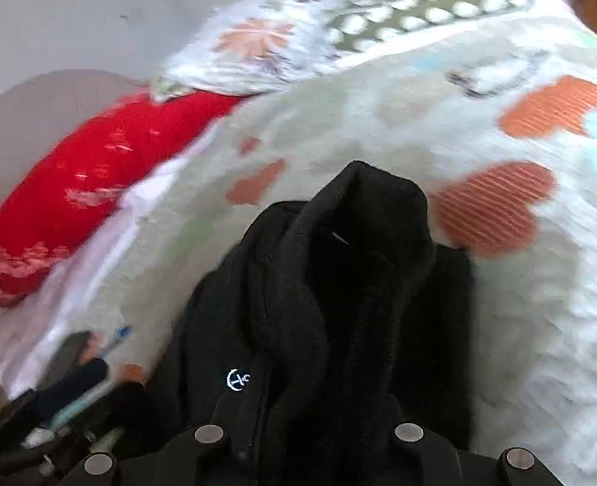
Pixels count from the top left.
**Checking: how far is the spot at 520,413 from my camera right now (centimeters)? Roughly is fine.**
Around 13 cm.

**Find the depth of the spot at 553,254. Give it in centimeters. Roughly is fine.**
17 cm from the camera.

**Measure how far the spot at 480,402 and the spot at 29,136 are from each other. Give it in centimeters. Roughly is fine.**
Straight line: 191 cm.

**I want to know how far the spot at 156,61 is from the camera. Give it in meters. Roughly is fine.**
1.97 m from the camera.

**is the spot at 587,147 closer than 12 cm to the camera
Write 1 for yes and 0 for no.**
0

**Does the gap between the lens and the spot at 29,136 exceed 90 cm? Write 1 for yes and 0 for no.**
1

